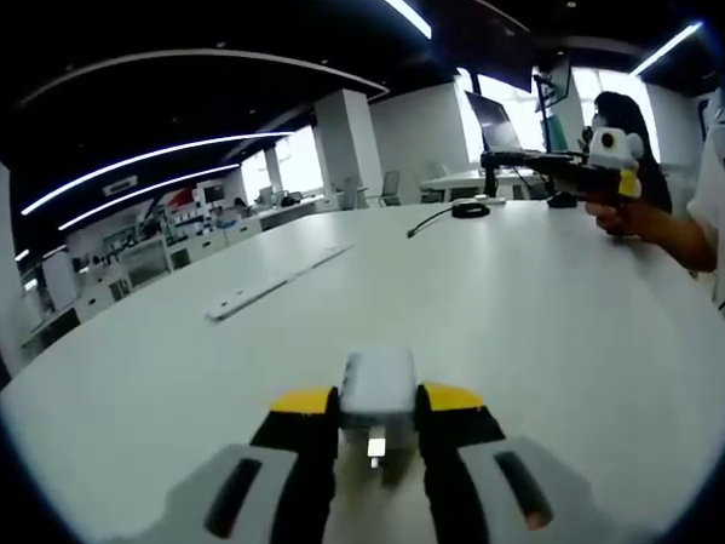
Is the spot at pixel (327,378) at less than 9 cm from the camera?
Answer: No
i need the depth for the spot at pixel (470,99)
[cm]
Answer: Looks like 68.0 cm.
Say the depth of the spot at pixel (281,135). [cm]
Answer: Roughly 545.2 cm.
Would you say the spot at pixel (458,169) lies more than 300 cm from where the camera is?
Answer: Yes
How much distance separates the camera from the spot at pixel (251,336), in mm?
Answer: The camera is 246 mm from the spot at pixel (251,336).
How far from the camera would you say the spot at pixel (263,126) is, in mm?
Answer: Close to 4560 mm.
